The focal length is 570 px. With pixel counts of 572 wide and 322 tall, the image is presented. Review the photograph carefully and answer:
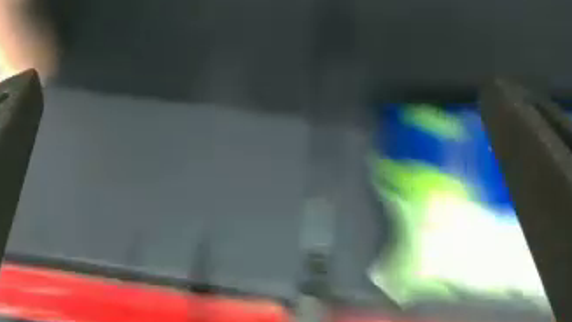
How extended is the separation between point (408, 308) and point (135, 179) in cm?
18.9

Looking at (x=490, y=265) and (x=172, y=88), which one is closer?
(x=490, y=265)

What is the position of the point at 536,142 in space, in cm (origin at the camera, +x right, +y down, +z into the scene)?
(4.5, -0.4, 11.1)

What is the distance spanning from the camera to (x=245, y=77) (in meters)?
0.434

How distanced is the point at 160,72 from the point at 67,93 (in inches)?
2.88

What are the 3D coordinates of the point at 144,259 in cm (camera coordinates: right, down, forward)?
(-8.8, 6.1, 35.5)

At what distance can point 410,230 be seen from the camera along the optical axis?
341 millimetres

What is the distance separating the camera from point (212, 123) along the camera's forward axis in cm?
41.1

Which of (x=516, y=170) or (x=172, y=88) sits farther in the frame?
(x=172, y=88)

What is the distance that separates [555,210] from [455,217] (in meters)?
0.234

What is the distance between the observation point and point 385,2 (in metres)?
0.478

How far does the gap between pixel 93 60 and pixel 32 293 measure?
0.185 m

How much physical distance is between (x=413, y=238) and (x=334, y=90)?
0.448 feet

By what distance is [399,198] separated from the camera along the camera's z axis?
0.352 meters

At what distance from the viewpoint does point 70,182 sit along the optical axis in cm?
38.3

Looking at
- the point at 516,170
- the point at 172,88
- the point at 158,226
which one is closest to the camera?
the point at 516,170

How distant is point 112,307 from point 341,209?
0.510ft

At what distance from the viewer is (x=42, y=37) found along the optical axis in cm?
45.3

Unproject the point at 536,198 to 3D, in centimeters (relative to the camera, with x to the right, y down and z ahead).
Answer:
(4.5, 0.7, 11.2)

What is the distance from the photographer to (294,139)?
0.405m

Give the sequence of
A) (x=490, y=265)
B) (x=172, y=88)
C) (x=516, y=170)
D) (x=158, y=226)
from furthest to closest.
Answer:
(x=172, y=88), (x=158, y=226), (x=490, y=265), (x=516, y=170)

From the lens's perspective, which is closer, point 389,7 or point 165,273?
point 165,273

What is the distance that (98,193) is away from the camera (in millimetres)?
379
